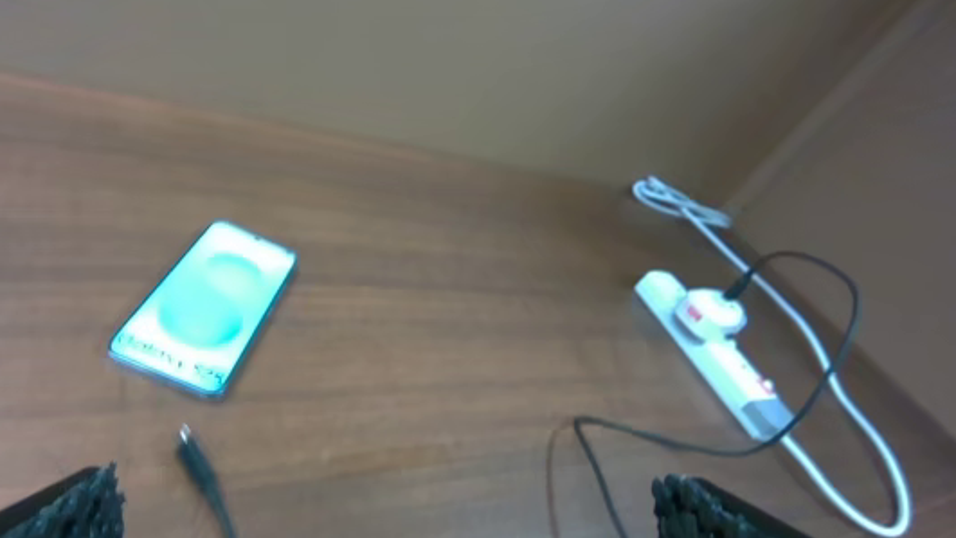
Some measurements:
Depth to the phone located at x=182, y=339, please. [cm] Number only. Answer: 34.4
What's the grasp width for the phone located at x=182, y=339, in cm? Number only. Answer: 6.9
